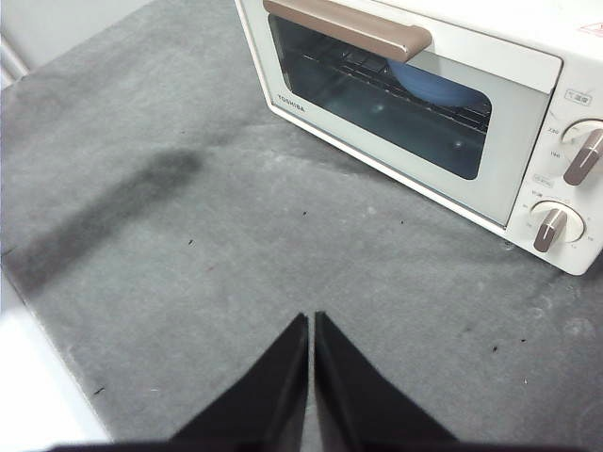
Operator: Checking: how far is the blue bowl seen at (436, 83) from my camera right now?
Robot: 12.0in
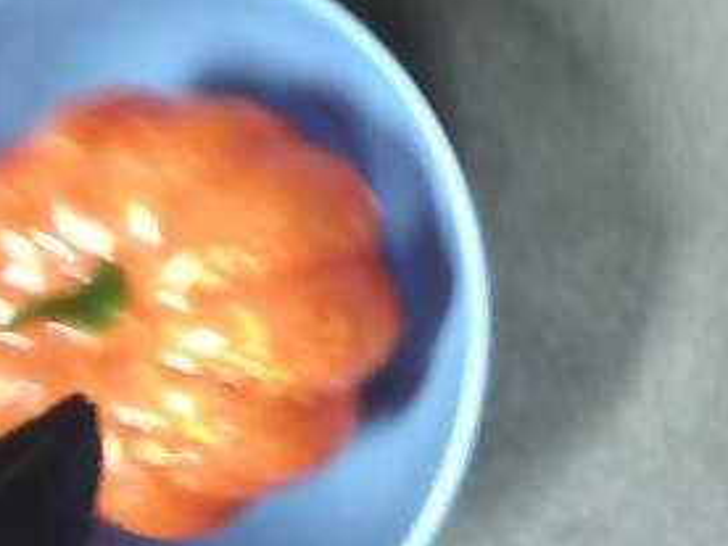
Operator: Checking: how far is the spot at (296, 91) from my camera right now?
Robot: 9.7in
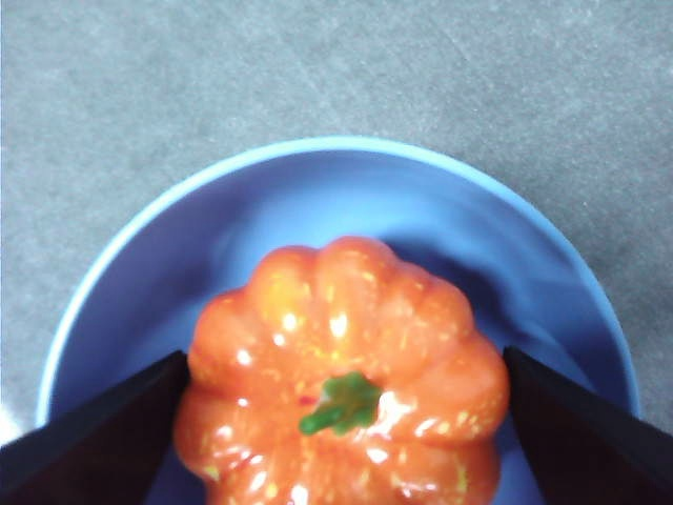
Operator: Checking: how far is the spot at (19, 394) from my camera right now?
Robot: 6.3in
